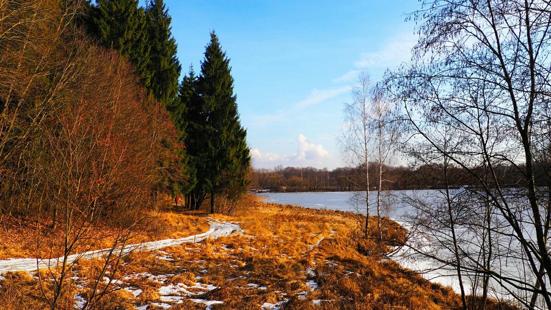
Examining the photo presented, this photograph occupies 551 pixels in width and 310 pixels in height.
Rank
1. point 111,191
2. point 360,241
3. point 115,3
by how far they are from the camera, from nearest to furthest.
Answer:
point 111,191 < point 360,241 < point 115,3

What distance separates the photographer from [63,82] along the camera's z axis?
30.3 feet

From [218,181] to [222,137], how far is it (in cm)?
303

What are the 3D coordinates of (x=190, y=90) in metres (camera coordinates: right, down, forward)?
(-6.42, -4.88, 20.30)

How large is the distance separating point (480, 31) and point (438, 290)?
726 cm

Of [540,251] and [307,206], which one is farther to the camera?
[307,206]

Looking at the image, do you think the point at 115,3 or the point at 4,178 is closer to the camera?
the point at 4,178

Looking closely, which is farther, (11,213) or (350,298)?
(11,213)

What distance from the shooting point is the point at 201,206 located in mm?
21125

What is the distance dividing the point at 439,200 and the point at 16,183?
445 inches

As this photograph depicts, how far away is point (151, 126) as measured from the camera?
1330 cm

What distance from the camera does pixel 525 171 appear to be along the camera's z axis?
9.43 ft

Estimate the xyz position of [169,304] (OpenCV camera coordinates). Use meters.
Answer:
(-1.86, 2.62, 4.73)

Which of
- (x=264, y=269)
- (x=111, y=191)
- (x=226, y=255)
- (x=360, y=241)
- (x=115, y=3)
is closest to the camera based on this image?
(x=111, y=191)

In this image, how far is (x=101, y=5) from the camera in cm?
1492

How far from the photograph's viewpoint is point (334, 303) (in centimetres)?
540

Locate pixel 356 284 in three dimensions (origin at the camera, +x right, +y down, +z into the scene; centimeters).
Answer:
(200, 319, 663)

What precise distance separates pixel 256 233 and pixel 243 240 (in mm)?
1901

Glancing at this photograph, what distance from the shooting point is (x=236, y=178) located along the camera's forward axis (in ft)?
60.8

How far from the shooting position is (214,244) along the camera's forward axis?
10.0 meters

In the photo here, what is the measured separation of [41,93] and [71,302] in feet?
27.4

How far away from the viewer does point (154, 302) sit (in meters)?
4.73

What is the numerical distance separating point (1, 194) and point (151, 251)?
17.2ft
